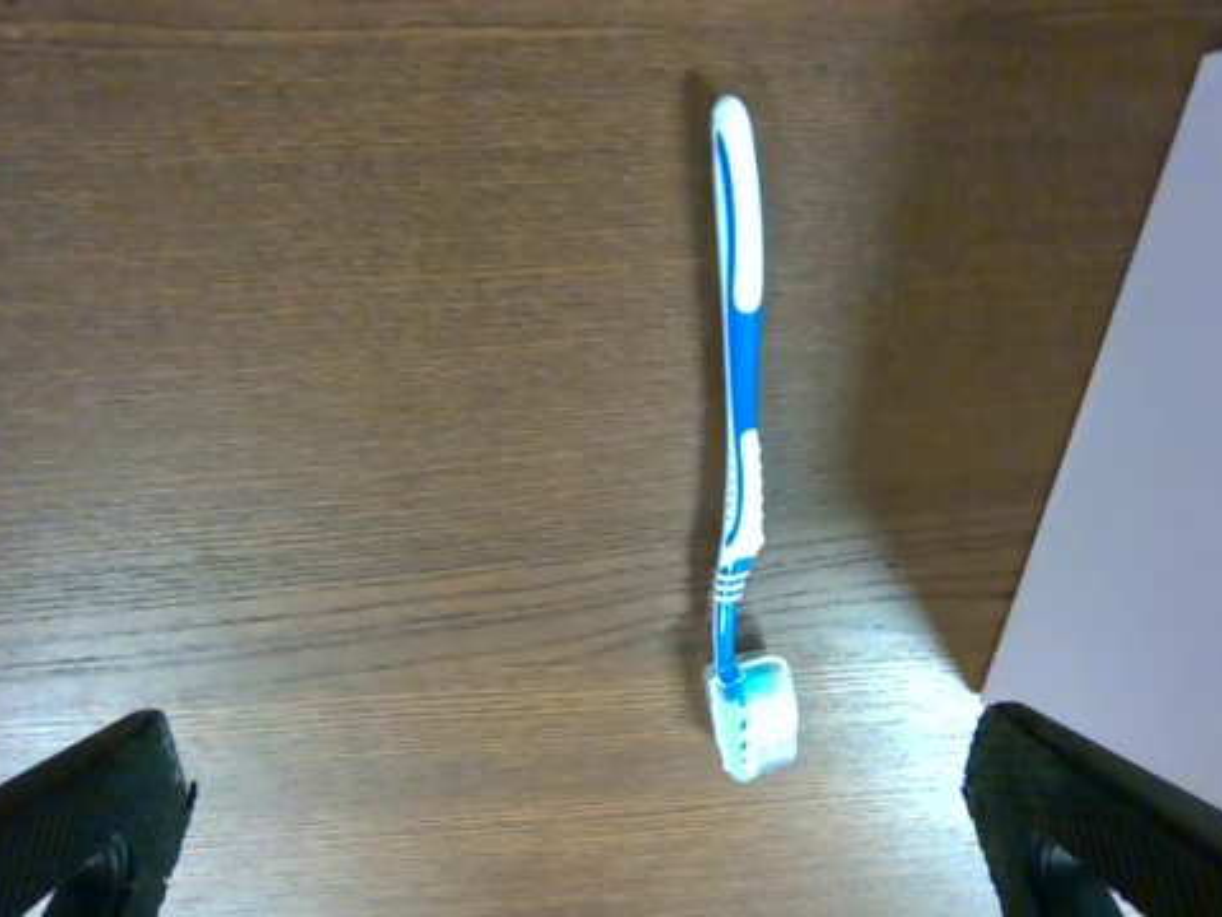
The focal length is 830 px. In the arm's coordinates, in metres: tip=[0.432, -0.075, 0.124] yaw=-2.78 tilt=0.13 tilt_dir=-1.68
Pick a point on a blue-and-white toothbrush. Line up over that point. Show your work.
Blue-and-white toothbrush: pixel (749, 696)
Where the gripper would land: (552, 421)
Offset right in the image ≈ 0.057 m
Offset up in the image ≈ -0.080 m
Image right, in the arm's axes = (cos(yaw), sin(yaw)) = (cos(-2.78), sin(-2.78)) = (-0.935, -0.354)
Image up, in the arm's axes = (-sin(yaw), cos(yaw)) = (0.354, -0.935)
Move = offset right × image right + offset up × image up = 0.057 × (-0.935, -0.354) + (-0.080) × (0.354, -0.935) = (-0.082, 0.055) m
Target = tip + move = (0.432, -0.075) + (-0.082, 0.055) = (0.350, -0.020) m
Distance to move = √((-0.082)² + 0.055²) = 0.099 m
Lined up before the move (within 0.02 m)? 0.099 ≥ 0.02, so no
